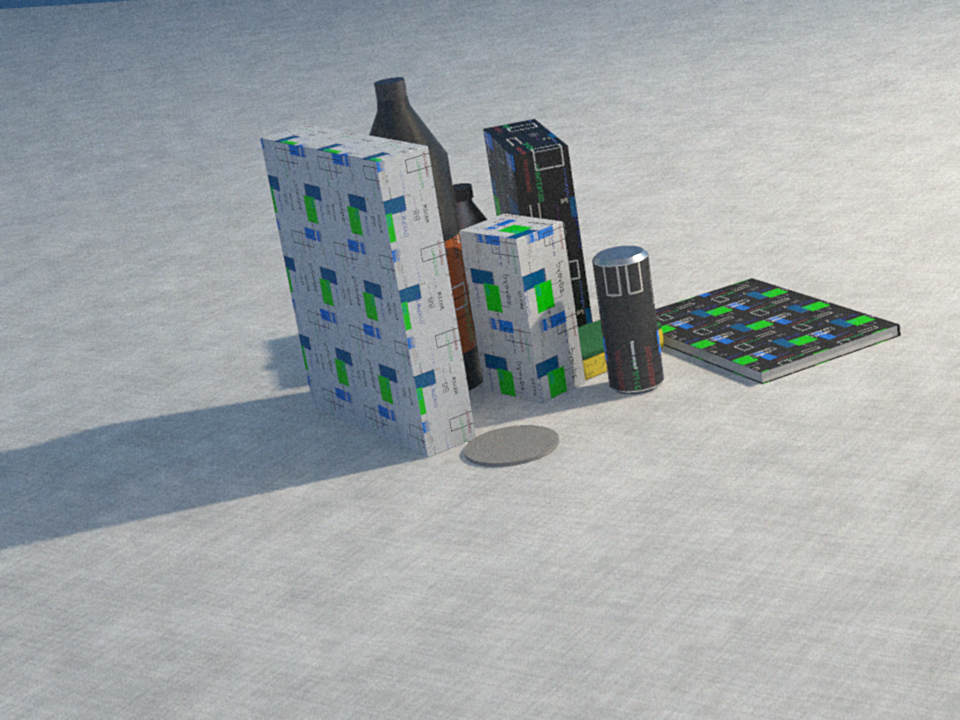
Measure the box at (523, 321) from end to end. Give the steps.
Real span ≈ 18.2 cm
Edge pixels: (508, 214), (535, 401)
Span in pixels = √((535 - 508)² + (401 - 214)²) = 189 px
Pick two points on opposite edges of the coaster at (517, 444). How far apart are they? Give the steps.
Real span ≈ 8.6 cm
Edge pixels: (464, 452), (558, 439)
Span in pixels = √((558 - 464)² + (452 - 439)²) = 95 px
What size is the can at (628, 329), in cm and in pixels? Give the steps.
Real span ≈ 14.1 cm
Edge pixels: (618, 246), (637, 393)
Span in pixels = √((637 - 618)² + (393 - 246)²) = 148 px
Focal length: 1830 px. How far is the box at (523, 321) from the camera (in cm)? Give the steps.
Depth = focal length · real span / span in pixels = 1830 · 18.2 / 189 = 176.2 cm
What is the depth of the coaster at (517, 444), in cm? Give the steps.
Depth = focal length · real span / span in pixels = 1830 · 8.6 / 95 = 165.7 cm
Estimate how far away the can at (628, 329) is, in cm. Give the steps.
Depth = focal length · real span / span in pixels = 1830 · 14.1 / 148 = 174.3 cm
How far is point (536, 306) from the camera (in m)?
1.723
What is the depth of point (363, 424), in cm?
175.1
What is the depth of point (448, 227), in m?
1.762
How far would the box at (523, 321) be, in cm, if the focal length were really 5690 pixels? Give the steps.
Depth = focal length · real span / span in pixels = 5690 · 18.2 / 189 = 547.9 cm
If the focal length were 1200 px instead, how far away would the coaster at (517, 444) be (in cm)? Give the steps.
Depth = focal length · real span / span in pixels = 1200 · 8.6 / 95 = 108.6 cm
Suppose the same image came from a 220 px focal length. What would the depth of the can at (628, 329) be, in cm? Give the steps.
Depth = focal length · real span / span in pixels = 220 · 14.1 / 148 = 21.0 cm
